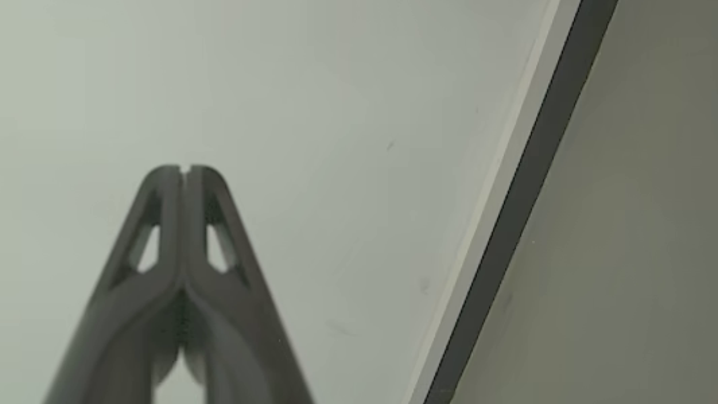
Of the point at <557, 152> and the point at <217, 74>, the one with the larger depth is the point at <557, 152>.
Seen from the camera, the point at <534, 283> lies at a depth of 86 centimeters.
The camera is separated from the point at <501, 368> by 92 centimeters.
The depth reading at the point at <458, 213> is 84 centimeters.
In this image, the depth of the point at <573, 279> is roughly 80 centimeters.
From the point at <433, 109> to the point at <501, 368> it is 37 centimeters.
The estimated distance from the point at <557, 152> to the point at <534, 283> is 16 centimeters.
